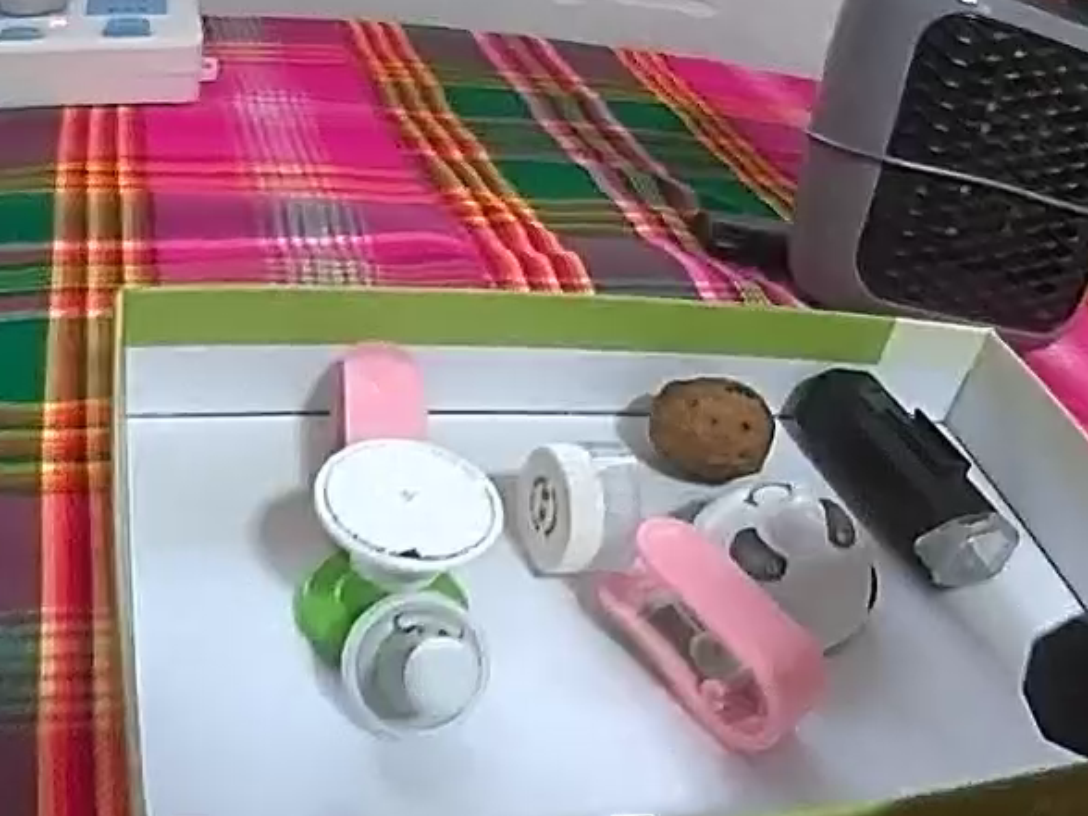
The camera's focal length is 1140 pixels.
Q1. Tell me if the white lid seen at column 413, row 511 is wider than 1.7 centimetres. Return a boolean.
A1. True

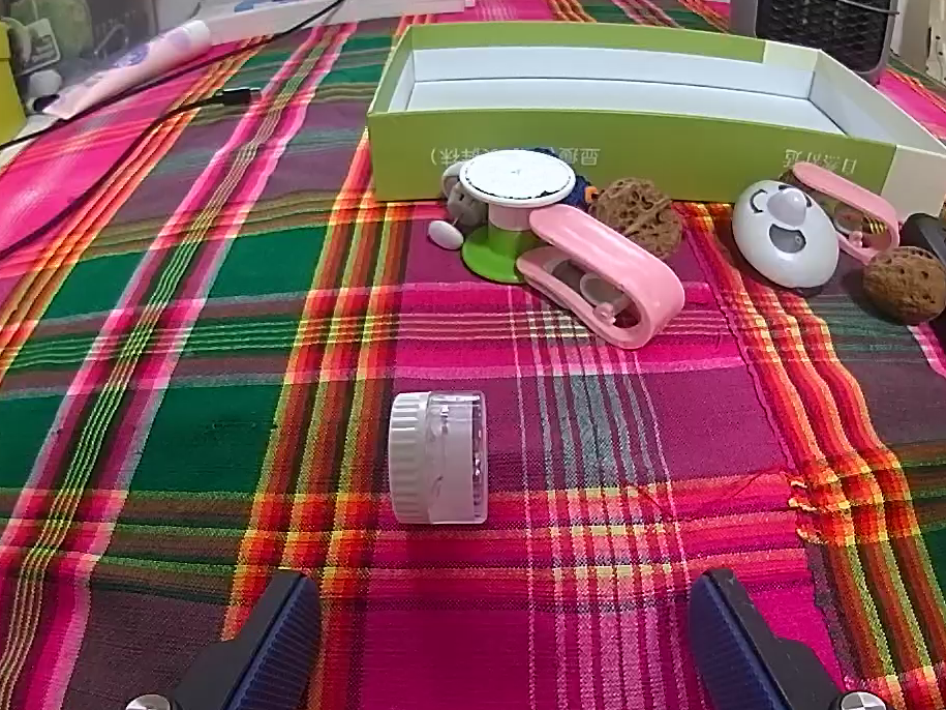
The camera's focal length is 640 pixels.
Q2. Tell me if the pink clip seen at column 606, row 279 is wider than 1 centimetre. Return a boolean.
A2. True

